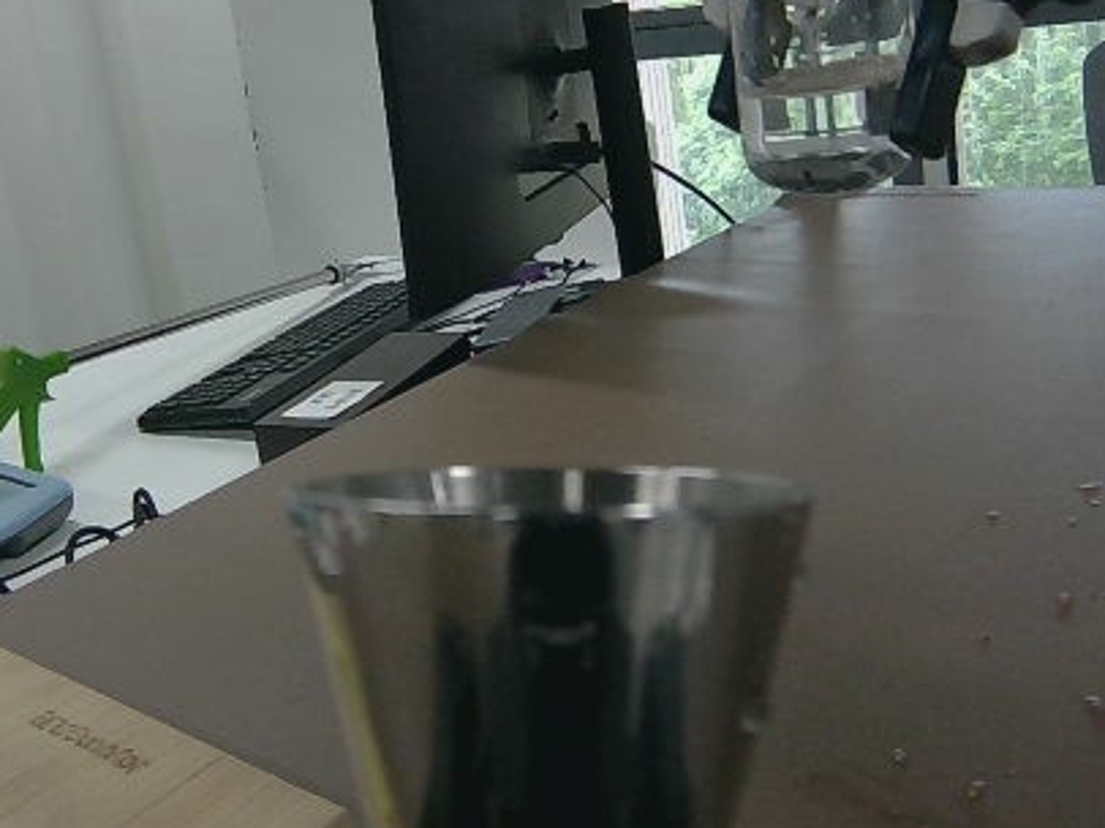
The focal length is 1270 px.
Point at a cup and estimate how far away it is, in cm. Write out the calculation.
Pixel: (551, 635)
Edge pixels: (333, 683), (766, 683)
Size in pixels = 766 - 333 = 433 px
True size ≈ 5.3 cm
Distance from the camera = focal length * true size / size in pixels = 1270 * 5.3 / 433 = 15.5 cm
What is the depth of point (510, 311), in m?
1.219
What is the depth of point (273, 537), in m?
0.685
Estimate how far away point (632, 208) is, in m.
1.130
